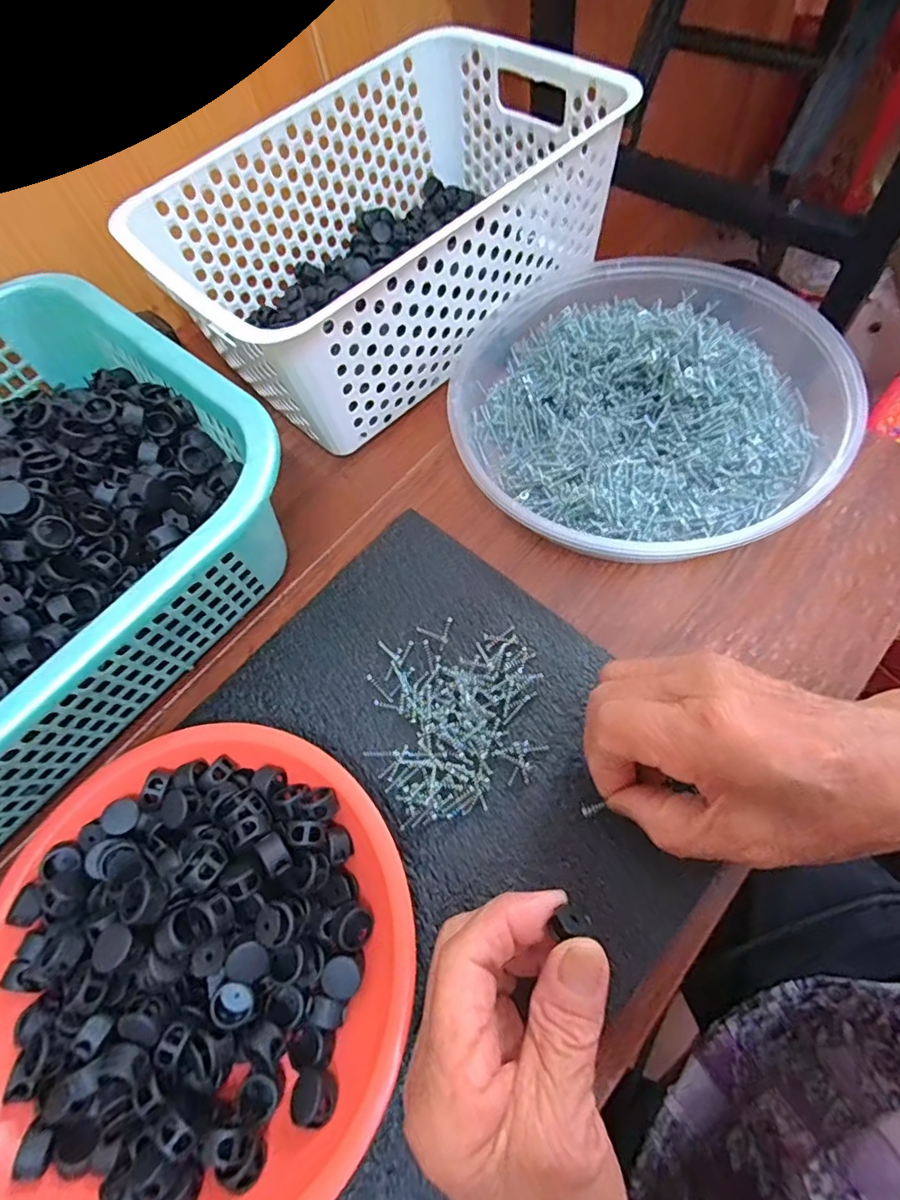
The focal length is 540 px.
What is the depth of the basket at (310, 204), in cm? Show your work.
Edges: (246, 384), (620, 70)
Actual size: about 35.2 cm
Size in the image = sqrt((620 - 246)^2 + (384 - 70)^2) = 488 px
Distance = focal length * actual size / size in the image = 540 * 35.2 / 488 = 39.0 cm
